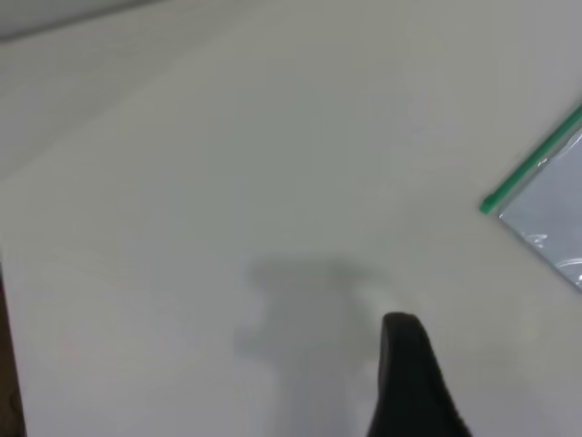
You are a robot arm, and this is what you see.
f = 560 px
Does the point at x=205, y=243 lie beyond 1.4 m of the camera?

no

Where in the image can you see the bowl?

can't see any bowl

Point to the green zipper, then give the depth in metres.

x=527, y=168, 0.577 m

